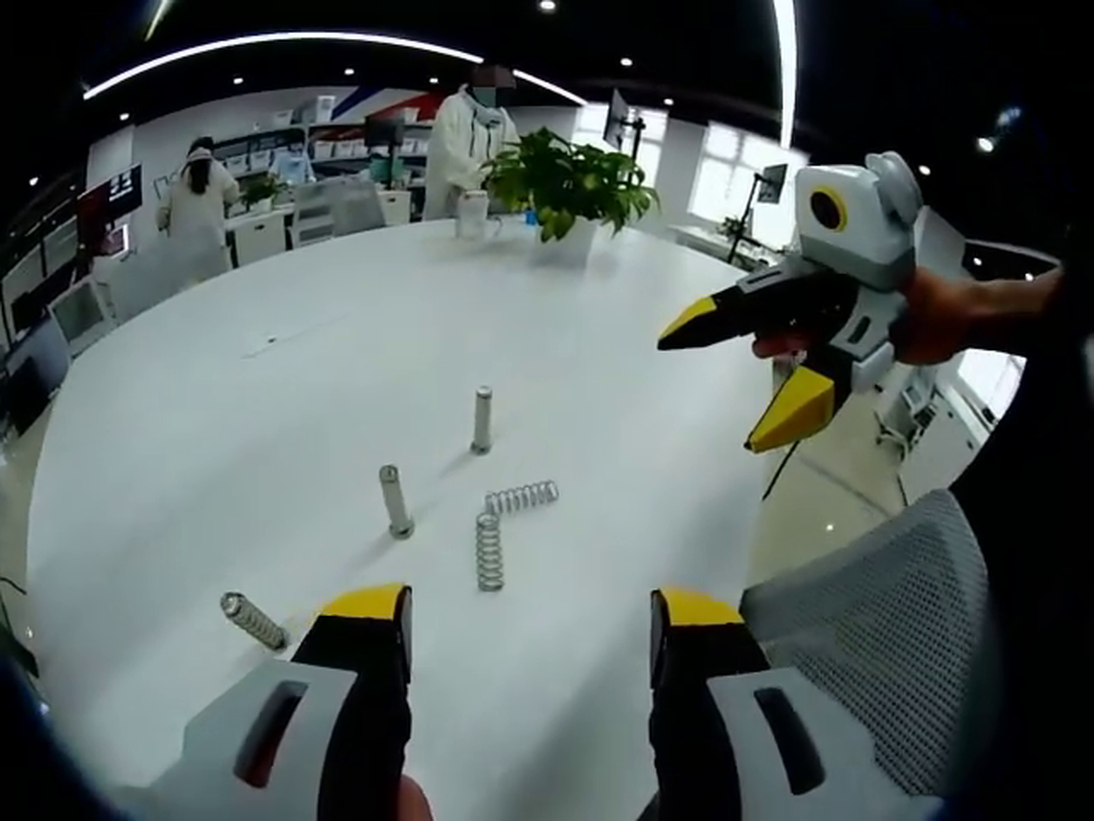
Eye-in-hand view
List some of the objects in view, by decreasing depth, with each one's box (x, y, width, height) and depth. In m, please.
1. gray mesh chair: [332, 180, 54, 56], 1.984 m
2. gray mesh chair: [292, 178, 52, 70], 1.959 m
3. computer monitor: [757, 164, 31, 40], 1.772 m
4. white cup: [456, 190, 33, 51], 0.846 m
5. green potted plant: [484, 128, 176, 135], 0.650 m
6. metal bolt: [470, 387, 22, 68], 0.289 m
7. metal spring: [485, 481, 74, 34], 0.264 m
8. metal spring: [475, 513, 29, 79], 0.223 m
9. metal bolt: [379, 465, 35, 74], 0.212 m

